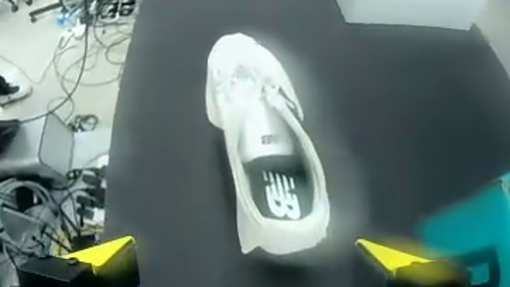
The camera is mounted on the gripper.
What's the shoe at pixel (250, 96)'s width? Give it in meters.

0.08 m

